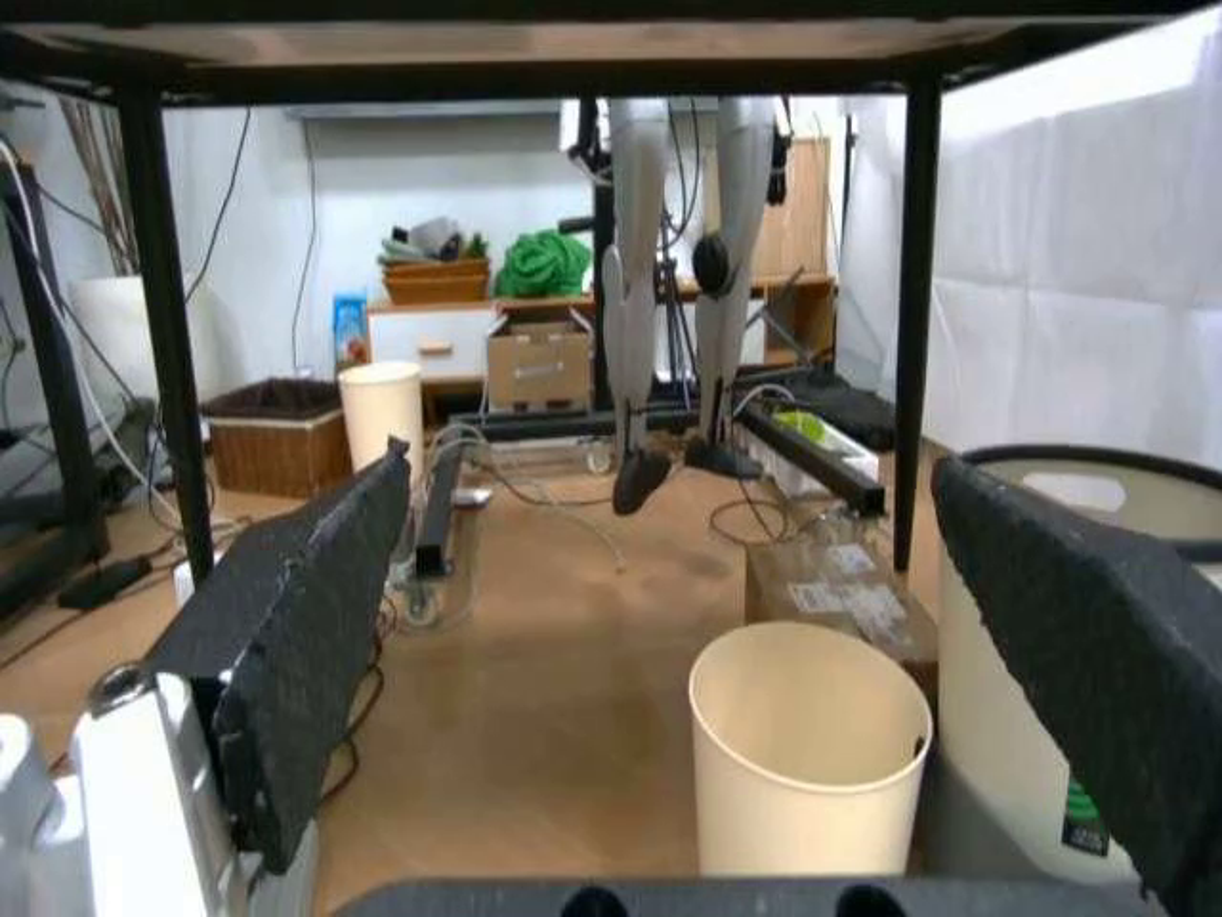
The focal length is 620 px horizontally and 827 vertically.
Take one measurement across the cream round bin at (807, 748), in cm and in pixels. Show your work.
Physical size ≈ 21.9 cm
Edges: (695, 748), (927, 748)
Size in the image = 927 - 695 = 232 px
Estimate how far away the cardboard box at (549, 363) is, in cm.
211.2
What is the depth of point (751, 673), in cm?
69.9
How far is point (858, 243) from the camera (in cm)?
226.6
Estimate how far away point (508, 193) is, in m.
2.474
